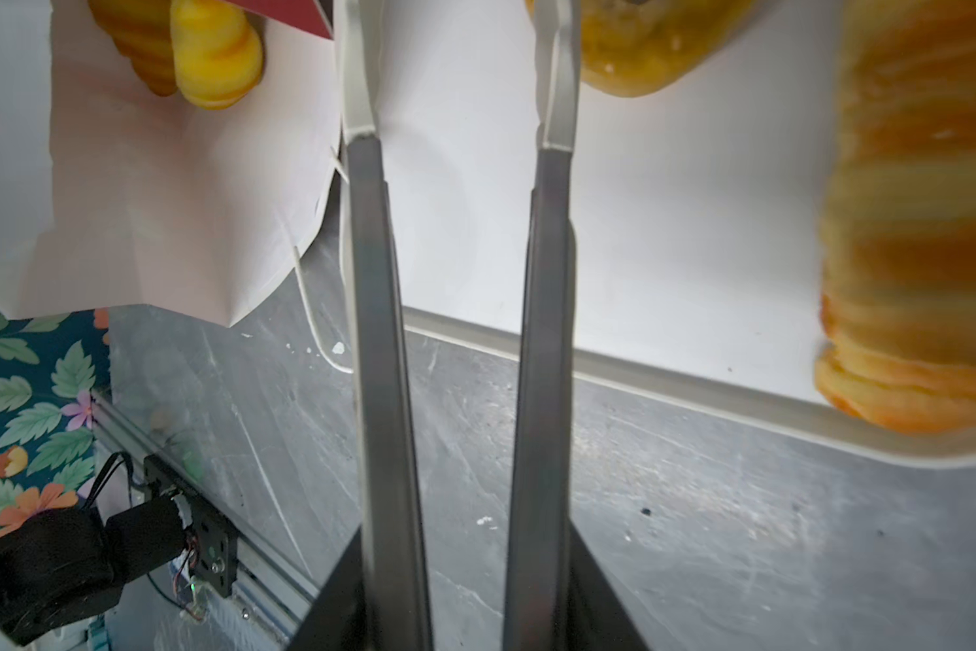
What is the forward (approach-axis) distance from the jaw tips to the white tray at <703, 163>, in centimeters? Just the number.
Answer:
11.4
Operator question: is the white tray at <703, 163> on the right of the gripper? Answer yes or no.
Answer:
yes
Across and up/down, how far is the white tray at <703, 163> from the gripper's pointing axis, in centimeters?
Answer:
right 9.8, up 4.8
